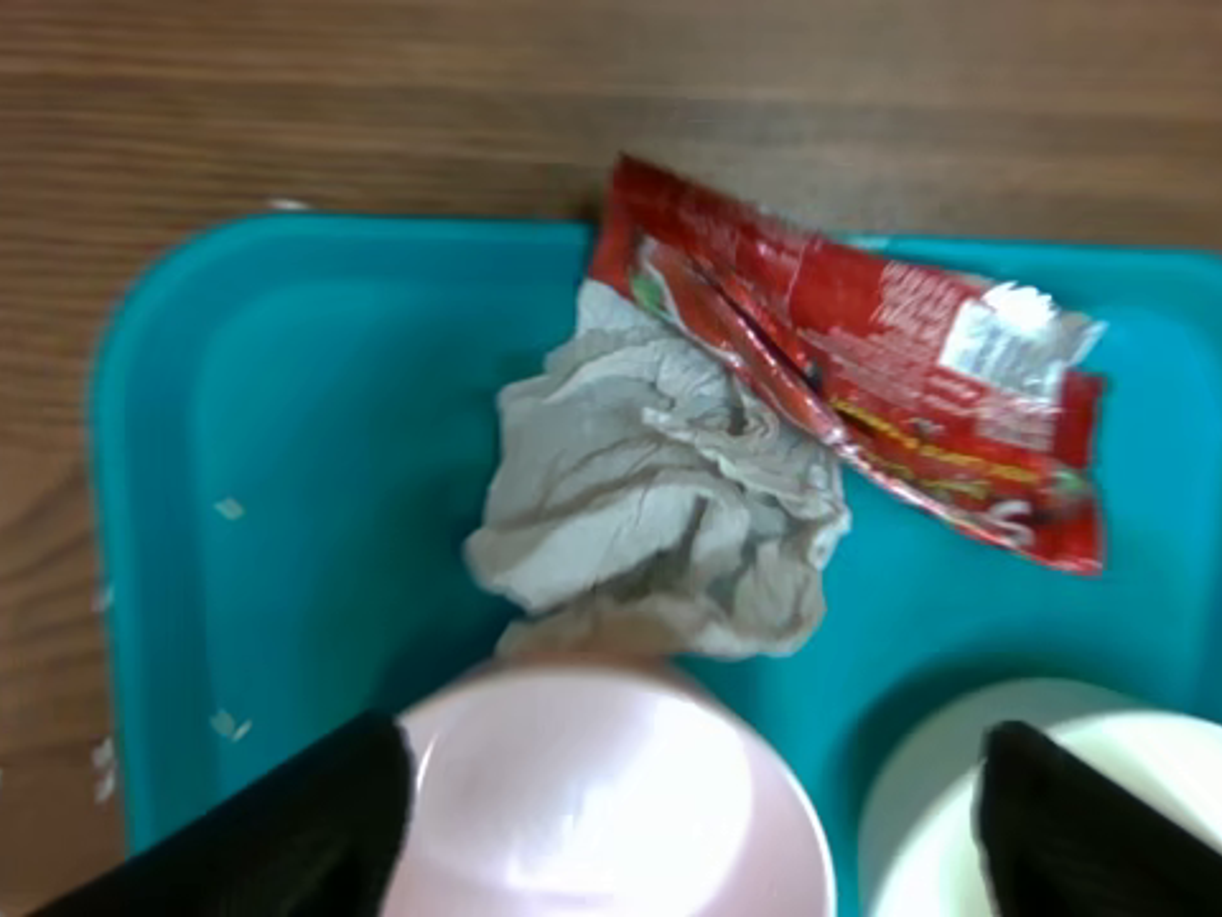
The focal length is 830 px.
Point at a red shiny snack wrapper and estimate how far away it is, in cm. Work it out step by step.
Location: (912, 357)
Opposite edges: (593, 257), (1090, 446)
Size in the image = √((1090 − 593)² + (446 − 257)²) = 532 px
Real size ≈ 12.9 cm
Distance from the camera = focal length × real size ÷ size in the image = 830 × 12.9 ÷ 532 = 20.1 cm
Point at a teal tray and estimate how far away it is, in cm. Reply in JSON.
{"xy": [324, 334], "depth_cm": 20.1}
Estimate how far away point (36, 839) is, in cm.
22.0
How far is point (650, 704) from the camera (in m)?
0.18
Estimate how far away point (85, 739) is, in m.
0.22
